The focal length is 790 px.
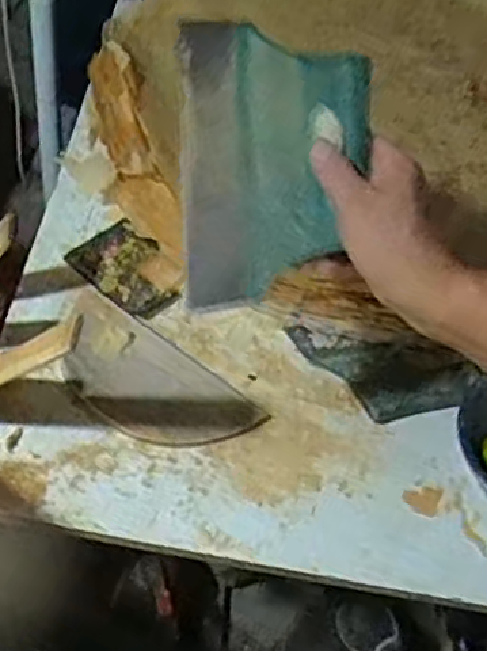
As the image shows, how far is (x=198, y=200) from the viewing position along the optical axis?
530 mm

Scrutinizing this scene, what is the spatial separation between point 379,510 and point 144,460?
204mm

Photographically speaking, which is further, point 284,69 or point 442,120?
point 442,120

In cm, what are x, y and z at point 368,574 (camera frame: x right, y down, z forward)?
(10.0, 20.2, 64.7)

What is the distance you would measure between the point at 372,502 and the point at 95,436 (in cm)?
24.4

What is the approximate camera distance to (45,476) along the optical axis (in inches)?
25.06

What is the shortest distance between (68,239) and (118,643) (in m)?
0.56

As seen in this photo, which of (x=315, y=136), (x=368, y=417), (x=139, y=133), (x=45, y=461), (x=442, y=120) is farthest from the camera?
(x=442, y=120)

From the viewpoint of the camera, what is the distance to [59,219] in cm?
82.5

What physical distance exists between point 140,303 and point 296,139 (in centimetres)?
29.6

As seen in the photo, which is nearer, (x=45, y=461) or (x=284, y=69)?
(x=284, y=69)

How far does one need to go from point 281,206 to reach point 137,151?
1.109ft

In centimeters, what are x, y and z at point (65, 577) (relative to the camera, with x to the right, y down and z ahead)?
(-23.7, 33.6, 103.2)

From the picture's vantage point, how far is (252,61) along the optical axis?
0.53 meters

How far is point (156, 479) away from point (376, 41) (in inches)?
28.40

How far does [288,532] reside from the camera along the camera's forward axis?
657 mm

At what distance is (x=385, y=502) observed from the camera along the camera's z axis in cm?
68.7

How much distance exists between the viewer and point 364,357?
2.552ft

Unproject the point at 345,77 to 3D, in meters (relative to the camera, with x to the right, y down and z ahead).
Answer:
(0.066, -0.163, 0.533)

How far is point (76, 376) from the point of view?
27.82 inches

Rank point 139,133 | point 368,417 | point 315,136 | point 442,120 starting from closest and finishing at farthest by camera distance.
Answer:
point 315,136 < point 368,417 < point 139,133 < point 442,120

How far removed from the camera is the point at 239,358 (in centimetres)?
75.7

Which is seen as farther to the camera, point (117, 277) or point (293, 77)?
point (117, 277)
